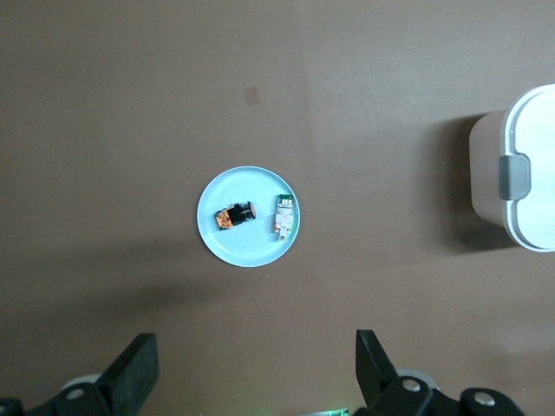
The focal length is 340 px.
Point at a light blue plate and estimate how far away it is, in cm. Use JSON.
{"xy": [246, 250], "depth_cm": 62.8}
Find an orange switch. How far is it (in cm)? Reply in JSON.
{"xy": [235, 215], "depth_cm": 59.1}
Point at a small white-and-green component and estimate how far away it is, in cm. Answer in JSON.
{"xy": [283, 217], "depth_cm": 58.9}
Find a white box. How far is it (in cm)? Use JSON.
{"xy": [524, 186], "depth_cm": 47.1}
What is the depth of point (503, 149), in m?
0.473
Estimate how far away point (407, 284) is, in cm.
65.1
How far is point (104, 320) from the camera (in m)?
0.644
